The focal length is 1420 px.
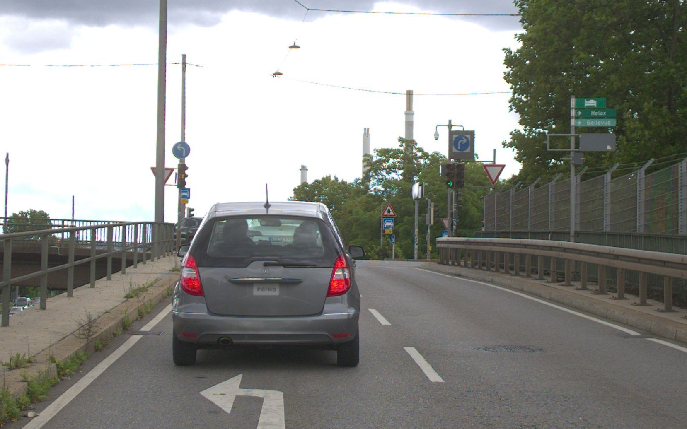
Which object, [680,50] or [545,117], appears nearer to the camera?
[680,50]

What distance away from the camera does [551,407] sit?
11073 millimetres

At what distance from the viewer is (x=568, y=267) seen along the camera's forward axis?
3018 centimetres

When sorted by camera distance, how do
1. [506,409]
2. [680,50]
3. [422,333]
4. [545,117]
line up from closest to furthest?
[506,409], [422,333], [680,50], [545,117]

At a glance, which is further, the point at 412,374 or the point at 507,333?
the point at 507,333

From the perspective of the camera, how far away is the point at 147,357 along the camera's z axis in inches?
559

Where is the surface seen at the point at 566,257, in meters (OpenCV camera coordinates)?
(4.25, 0.81, 27.08)

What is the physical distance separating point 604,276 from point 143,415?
57.7 feet

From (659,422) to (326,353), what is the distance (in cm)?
369

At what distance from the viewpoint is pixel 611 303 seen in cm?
2133

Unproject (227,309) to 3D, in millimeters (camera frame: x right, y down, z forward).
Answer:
(-1028, 836, 12522)

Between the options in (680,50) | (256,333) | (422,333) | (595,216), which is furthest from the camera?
(680,50)

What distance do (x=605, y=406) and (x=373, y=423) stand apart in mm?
2092

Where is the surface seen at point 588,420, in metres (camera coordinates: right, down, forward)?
(1.78, 1.49, 10.36)

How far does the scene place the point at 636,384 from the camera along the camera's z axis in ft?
41.1

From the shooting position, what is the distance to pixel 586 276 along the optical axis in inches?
1103

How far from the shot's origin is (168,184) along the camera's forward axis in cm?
4876

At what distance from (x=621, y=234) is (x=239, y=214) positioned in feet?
45.8

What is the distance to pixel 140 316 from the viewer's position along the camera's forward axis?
1731cm

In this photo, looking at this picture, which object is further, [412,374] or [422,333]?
[422,333]

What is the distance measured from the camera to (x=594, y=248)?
79.4ft

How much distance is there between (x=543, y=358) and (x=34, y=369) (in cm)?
543

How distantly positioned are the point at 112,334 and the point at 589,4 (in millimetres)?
18583
